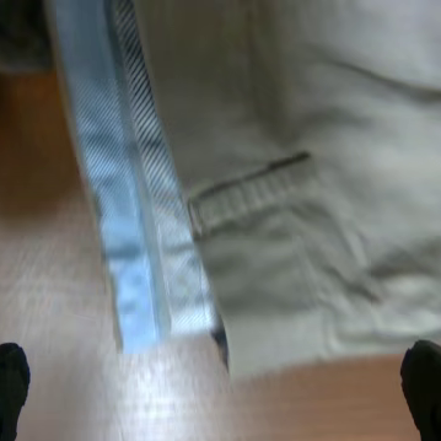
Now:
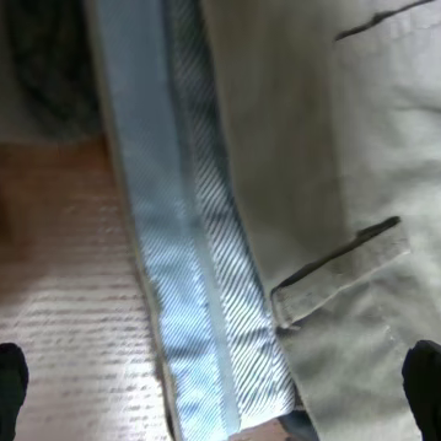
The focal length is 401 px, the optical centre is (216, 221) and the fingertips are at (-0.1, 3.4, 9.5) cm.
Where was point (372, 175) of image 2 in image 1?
[283, 114]
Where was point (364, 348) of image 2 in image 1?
[270, 258]
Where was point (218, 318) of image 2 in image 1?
[150, 228]
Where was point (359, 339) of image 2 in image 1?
[266, 250]
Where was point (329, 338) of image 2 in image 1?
[238, 245]
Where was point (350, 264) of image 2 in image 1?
[260, 187]
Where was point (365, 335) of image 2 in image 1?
[272, 248]
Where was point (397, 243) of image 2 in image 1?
[306, 176]
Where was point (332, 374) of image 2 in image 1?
[240, 276]
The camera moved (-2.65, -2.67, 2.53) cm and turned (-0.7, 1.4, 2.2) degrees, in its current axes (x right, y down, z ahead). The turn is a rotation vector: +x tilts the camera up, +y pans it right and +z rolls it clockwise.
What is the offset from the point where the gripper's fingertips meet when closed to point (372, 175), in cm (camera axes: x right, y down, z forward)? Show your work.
In image 1: (283, 114)
Lens distortion: small
Corrected for the turn = (283, 114) rotated by (0.7, -1.4, -2.2) degrees = (269, 107)
Shift in x = 269 - 372 = -103 px
Pixels from centre = 269 - 216 = 53 px
Depth = (focal length × move right - pixels from centre × move ahead) / shift = (401 × (-2.65) - 53 × 2.53) / (-103) = (-1062.65 - 134.09) / (-103) = -1196.74 / (-103) = 11.6 cm
Right of the camera = (x - centre x) × depth / focal length = (372 - 216) × 11.6 / 401 = 4.5 cm
Down from the camera = (y - centre y) × depth / focal length = (175 - 221) × 11.6 / 401 = -1.3 cm
From the fingertips = (right, down, depth) - fingertips = (4.5, -1.3, 11.6) - (-0.1, 3.4, 9.5) = (4.6, -4.7, 2.1) cm
Between the fingers? no
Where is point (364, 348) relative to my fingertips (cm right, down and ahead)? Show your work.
In image 1: (270, 258)
Lens distortion: small
Corrected for the turn = (270, 258) rotated by (0.7, -1.4, -2.2) degrees = (261, 251)
Shift in x = 261 - 364 = -103 px
Pixels from centre = 261 - 216 = 45 px
Depth = (focal length × move right - pixels from centre × move ahead) / shift = (401 × (-2.65) - 45 × 2.53) / (-103) = (-1062.65 - 113.85) / (-103) = -1176.5 / (-103) = 11.4 cm
Right of the camera = (x - centre x) × depth / focal length = (364 - 216) × 11.4 / 401 = 4.2 cm
Down from the camera = (y - centre y) × depth / focal length = (348 - 221) × 11.4 / 401 = 3.6 cm
From the fingertips = (right, down, depth) - fingertips = (4.2, 3.6, 11.4) - (-0.1, 3.4, 9.5) = (4.3, 0.2, 1.9) cm
Between the fingers? no
